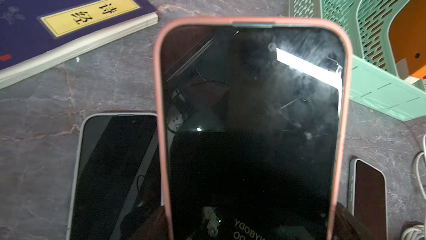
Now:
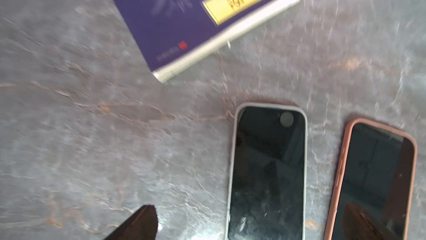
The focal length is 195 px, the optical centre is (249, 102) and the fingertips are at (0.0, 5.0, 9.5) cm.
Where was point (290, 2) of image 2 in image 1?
[146, 23]
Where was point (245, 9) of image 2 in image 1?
[93, 26]
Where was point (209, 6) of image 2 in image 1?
[48, 20]
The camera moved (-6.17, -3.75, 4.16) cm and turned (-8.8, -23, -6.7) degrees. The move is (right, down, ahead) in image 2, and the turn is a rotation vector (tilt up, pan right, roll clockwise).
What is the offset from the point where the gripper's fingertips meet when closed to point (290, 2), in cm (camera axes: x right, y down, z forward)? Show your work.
Same point in image 1: (146, 23)
Lens distortion: small
With the camera's turn undone = (146, 23) rotated by (8.8, 23, 6.7) degrees = (239, -10)
Shift in x = 239 - 290 = -51 px
Pixels from centre = 239 - 249 = -10 px
Depth = (focal length * move right - pixels from centre * move ahead) / shift = (195 * (-6.17) - (-10) * 4.16) / (-51) = (-1203.15 - (-41.6)) / (-51) = -1161.55 / (-51) = 22.8 cm
Right of the camera ~ 4.8 cm
Down from the camera ~ -10.8 cm
Offset = (right, down, depth) - fingertips = (4.8, -10.8, 22.8) - (0.0, 5.0, 9.5) = (4.8, -15.8, 13.3) cm
Between the fingers? no
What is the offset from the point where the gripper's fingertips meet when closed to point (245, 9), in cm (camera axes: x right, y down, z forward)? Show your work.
Same point in image 1: (93, 26)
Lens distortion: small
With the camera's turn undone = (93, 26) rotated by (8.8, 23, 6.7) degrees = (198, -4)
Shift in x = 198 - 245 = -47 px
Pixels from centre = 198 - 249 = -51 px
Depth = (focal length * move right - pixels from centre * move ahead) / shift = (195 * (-6.17) - (-51) * 4.16) / (-47) = (-1203.15 - (-212.16)) / (-47) = -990.99 / (-47) = 21.1 cm
Right of the camera ~ -0.5 cm
Down from the camera ~ -9.3 cm
Offset = (right, down, depth) - fingertips = (-0.5, -9.3, 21.1) - (0.0, 5.0, 9.5) = (-0.5, -14.3, 11.6) cm
Between the fingers? no
